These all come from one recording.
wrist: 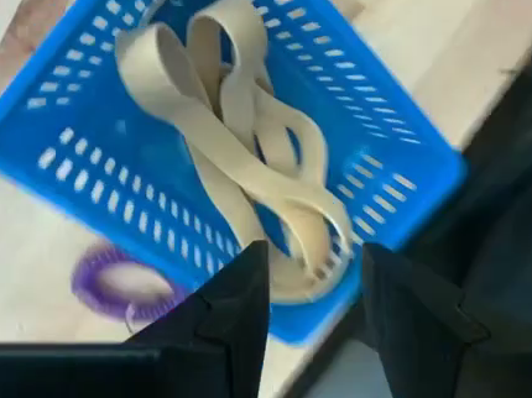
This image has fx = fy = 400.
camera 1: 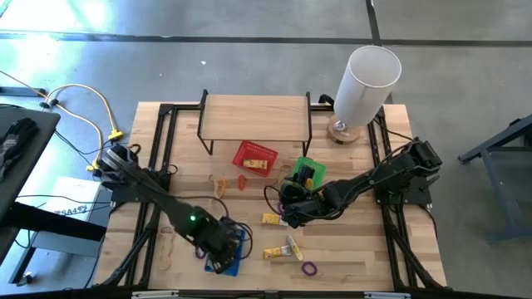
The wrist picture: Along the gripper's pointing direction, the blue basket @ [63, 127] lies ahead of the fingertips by 68 millimeters.
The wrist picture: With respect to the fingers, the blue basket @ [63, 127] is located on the left.
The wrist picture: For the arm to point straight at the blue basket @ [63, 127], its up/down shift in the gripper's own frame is 24 millimeters up.
